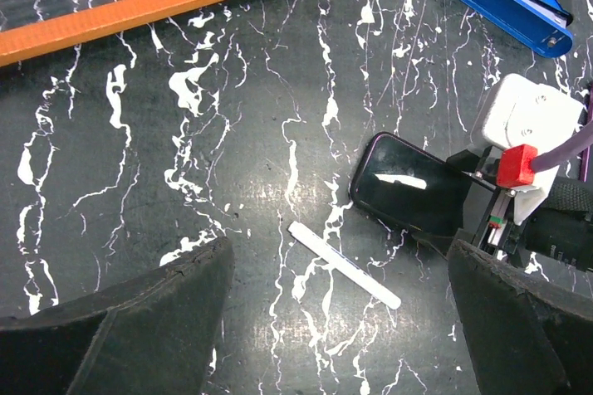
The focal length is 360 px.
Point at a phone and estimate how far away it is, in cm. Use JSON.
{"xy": [409, 188], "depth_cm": 34.0}
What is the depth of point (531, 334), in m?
0.083
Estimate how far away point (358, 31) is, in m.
0.350
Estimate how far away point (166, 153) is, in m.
0.292
